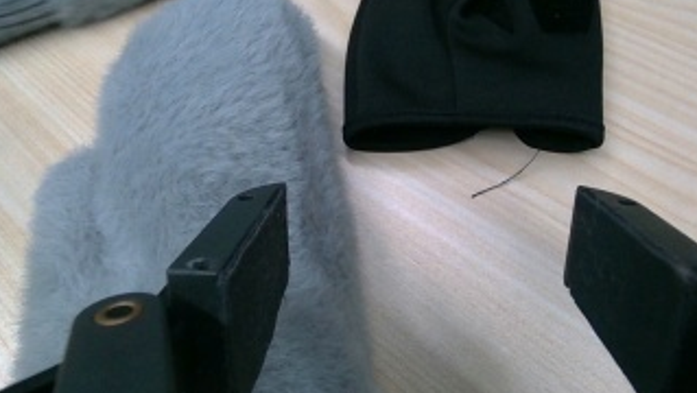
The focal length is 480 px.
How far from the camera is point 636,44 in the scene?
18.9 cm

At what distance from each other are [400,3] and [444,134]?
0.185 feet

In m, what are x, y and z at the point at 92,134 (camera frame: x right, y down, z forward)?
(-0.099, -0.024, 0.190)

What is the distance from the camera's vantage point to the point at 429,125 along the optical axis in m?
0.162

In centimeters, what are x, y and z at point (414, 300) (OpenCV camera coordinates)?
(2.1, 3.2, 14.8)

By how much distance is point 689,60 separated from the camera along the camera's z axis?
7.18 inches

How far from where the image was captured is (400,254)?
6.12 inches

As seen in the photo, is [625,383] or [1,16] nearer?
[625,383]

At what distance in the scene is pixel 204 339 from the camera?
6.8cm

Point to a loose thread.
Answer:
[508,180]

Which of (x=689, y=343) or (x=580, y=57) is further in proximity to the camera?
(x=580, y=57)

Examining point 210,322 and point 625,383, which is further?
point 625,383

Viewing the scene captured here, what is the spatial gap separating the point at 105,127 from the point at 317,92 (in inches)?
2.92

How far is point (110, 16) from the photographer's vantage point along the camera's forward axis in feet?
0.720

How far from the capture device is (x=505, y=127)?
6.88 inches

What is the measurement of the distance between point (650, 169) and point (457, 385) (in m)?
0.103

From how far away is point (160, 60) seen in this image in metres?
0.169

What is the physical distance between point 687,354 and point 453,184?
0.106 metres
